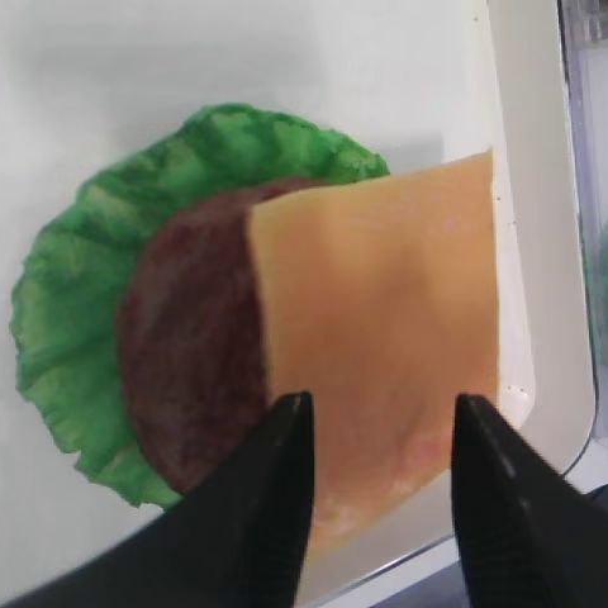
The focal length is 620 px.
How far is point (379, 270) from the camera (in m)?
0.146
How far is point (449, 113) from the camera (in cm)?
21.3
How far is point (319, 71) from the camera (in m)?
0.192
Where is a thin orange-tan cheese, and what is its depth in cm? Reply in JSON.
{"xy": [375, 269], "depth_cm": 14.5}
